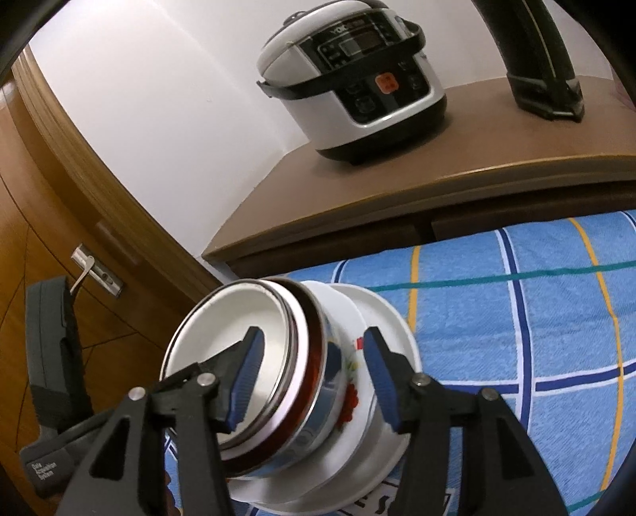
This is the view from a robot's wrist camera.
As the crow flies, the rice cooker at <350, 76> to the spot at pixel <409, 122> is 8.0cm.
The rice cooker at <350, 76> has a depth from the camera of 18.1cm.
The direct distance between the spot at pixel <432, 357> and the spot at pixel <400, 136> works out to 22.7cm.
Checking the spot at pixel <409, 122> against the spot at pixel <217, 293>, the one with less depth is the spot at pixel <217, 293>.
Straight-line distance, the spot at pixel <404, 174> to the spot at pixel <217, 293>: 19.6cm.
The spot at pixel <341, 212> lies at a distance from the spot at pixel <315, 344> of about 16.9cm.
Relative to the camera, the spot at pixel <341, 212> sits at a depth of 24.2cm.
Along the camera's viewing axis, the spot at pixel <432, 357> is 13.3cm out.
